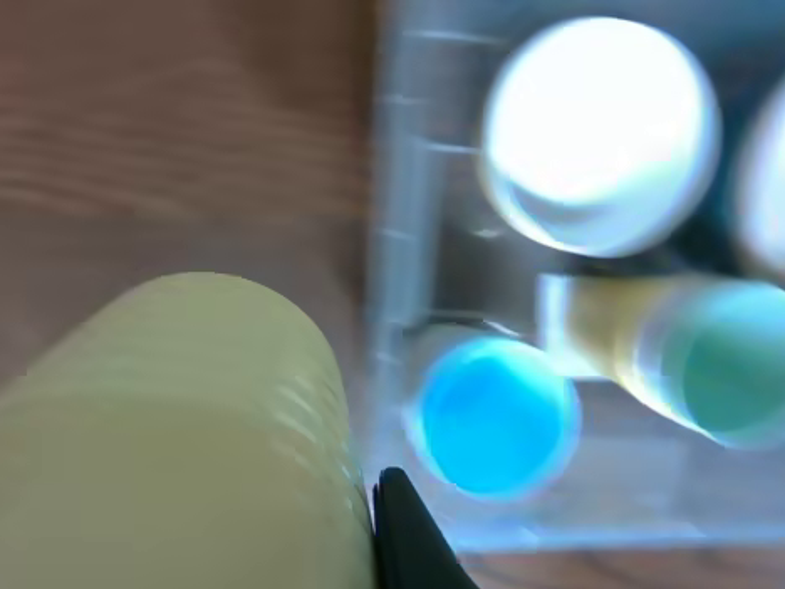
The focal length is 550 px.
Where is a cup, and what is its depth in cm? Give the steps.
Pixel: (678, 324)
Opposite edges: (690, 426), (705, 277)
Size in pixels = √((705 - 690)² + (426 - 277)²) = 150 px
Actual size ≈ 7.4 cm
Depth = focal length × actual size / size in pixels = 550 × 7.4 / 150 = 27.1 cm
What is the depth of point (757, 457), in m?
0.40
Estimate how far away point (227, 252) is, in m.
0.34
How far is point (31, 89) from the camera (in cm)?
31.6
